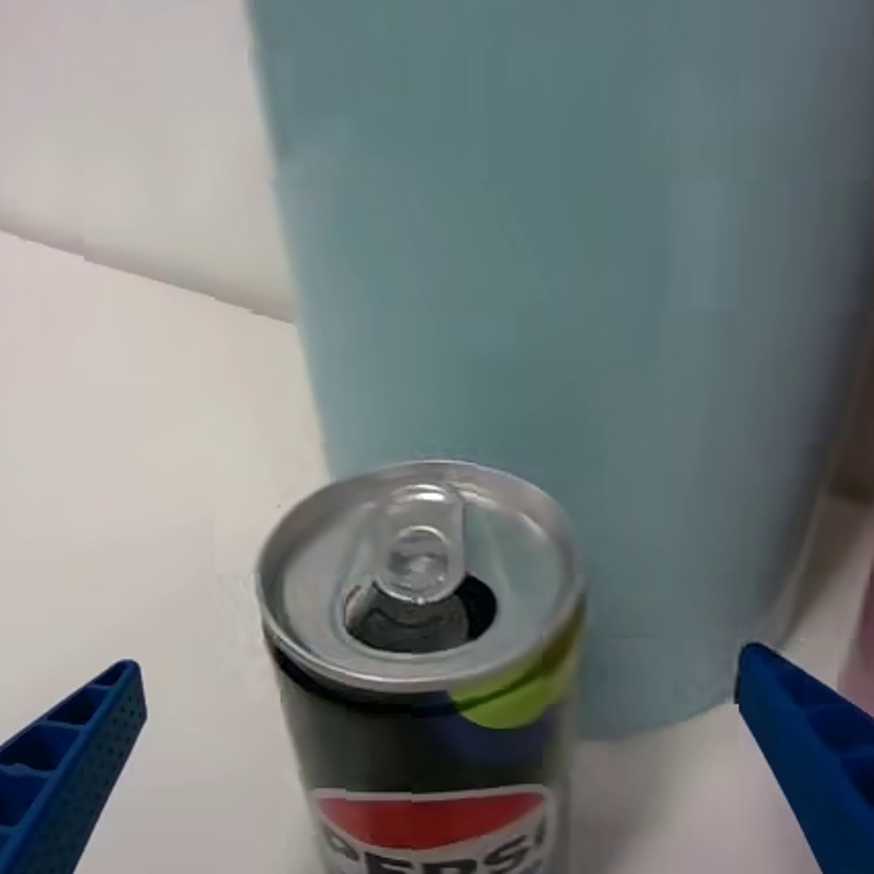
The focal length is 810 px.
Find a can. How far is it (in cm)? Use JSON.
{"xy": [424, 662], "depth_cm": 11.2}
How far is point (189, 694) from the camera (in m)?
0.24
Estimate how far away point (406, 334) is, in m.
0.17
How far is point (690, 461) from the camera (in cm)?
17.0
